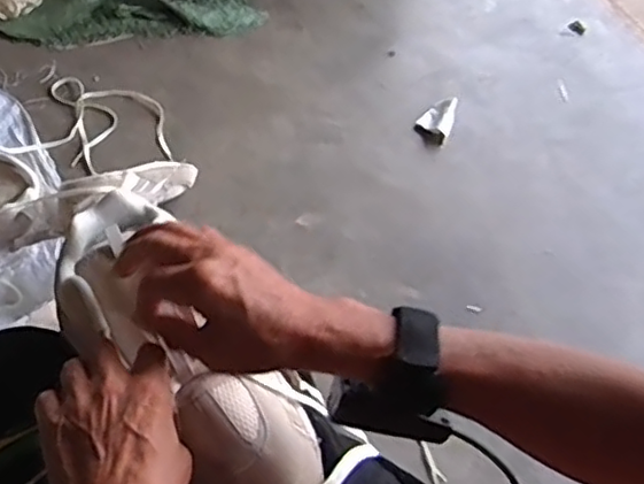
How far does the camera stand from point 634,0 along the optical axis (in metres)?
2.005

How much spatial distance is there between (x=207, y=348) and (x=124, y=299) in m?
0.098

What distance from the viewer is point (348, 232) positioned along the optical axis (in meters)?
1.314

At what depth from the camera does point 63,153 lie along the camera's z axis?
131.6cm

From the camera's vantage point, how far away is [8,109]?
1.356 meters

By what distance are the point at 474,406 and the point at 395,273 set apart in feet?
2.834

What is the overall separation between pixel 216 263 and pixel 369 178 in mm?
1009

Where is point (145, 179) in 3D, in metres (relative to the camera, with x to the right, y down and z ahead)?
(-0.303, -0.104, 1.155)

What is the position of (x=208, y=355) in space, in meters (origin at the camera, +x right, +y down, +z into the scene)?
(-0.070, 0.068, 0.421)

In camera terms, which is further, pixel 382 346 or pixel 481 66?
pixel 481 66

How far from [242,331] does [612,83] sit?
1573 mm

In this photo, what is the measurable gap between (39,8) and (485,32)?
1.111 meters

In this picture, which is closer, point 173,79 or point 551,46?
point 173,79

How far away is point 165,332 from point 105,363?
0.045 metres

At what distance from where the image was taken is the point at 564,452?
418mm

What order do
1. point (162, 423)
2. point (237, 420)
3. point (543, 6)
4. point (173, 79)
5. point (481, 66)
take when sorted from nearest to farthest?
point (162, 423)
point (237, 420)
point (173, 79)
point (481, 66)
point (543, 6)

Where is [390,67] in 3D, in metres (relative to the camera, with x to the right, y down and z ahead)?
(0.154, -0.412, 1.664)

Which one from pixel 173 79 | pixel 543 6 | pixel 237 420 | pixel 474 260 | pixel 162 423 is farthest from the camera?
pixel 543 6

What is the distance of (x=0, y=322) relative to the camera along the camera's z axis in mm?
1088

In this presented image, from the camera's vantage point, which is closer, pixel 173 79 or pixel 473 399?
pixel 473 399

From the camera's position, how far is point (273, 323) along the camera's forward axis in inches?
16.46

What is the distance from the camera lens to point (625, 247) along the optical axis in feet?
4.774

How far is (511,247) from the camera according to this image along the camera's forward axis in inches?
54.70
